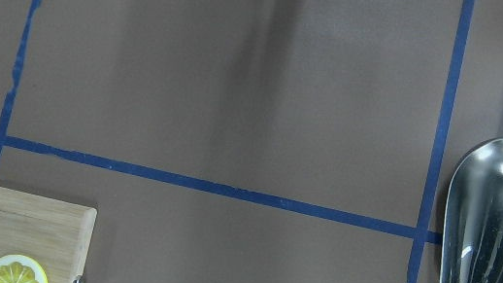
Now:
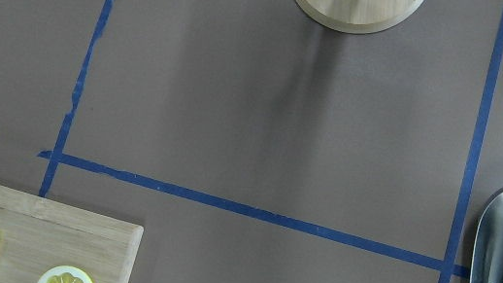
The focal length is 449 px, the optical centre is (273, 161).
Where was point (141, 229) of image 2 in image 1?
[93, 211]
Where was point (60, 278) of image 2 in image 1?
[9, 268]
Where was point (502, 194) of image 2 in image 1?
[474, 153]
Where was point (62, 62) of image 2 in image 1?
out of view
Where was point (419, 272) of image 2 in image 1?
[390, 241]
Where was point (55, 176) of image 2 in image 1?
[0, 160]
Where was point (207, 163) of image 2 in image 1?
[160, 138]
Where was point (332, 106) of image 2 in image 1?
[292, 68]
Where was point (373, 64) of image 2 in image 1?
[334, 20]
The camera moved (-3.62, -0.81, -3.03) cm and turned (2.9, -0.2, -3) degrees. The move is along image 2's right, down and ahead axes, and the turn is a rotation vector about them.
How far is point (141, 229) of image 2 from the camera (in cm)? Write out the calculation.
In image 1: (93, 211)
Lens distortion: small
Without the rotation = (93, 211) rotated by (-2.9, 0.2, 3) degrees = (91, 225)
Parallax in x = 91 − 141 = -50 px
Pixels from centre = 91 − 273 = -182 px
Depth = (focal length × move right − pixels from centre × move ahead) / parallax = (449 × (-3.62) − (-182) × (-3.03)) / (-50) = (-1625.38 − 551.46) / (-50) = -2176.84 / (-50) = 43.5 cm
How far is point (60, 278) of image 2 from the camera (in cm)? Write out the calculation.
In image 1: (9, 268)
Lens distortion: small
Without the rotation = (9, 268) rotated by (-2.9, 0.2, 3) degrees = (2, 278)
Parallax in x = 2 − 60 = -58 px
Pixels from centre = 2 − 273 = -271 px
Depth = (focal length × move right − pixels from centre × move ahead) / parallax = (449 × (-3.62) − (-271) × (-3.03)) / (-58) = (-1625.38 − 821.13) / (-58) = -2446.51 / (-58) = 42.2 cm
